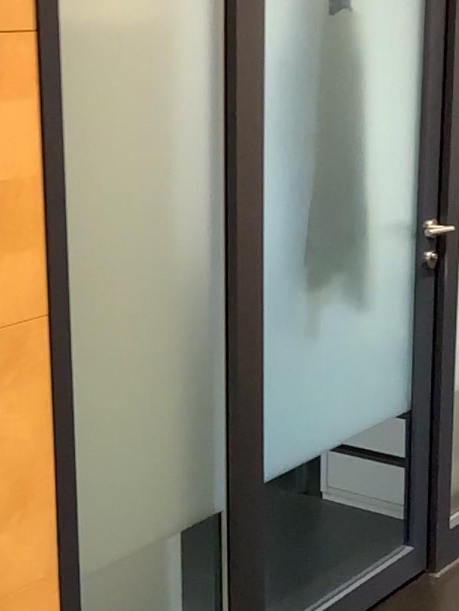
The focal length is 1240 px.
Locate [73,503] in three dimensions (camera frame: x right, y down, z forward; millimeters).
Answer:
(-307, 393, 2422)

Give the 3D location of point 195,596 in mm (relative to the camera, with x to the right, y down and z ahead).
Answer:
(-92, 790, 3352)

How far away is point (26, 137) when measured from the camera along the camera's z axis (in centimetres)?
211

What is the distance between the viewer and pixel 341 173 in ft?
10.4

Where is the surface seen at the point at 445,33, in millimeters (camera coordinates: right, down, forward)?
(583, -740, 3441)

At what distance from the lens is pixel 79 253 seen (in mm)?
2411

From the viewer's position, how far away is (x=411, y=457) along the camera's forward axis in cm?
356

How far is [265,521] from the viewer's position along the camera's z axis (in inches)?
155

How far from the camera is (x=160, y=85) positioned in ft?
8.20

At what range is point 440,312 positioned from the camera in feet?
11.6

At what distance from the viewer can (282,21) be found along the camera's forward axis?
115 inches

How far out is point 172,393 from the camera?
261cm
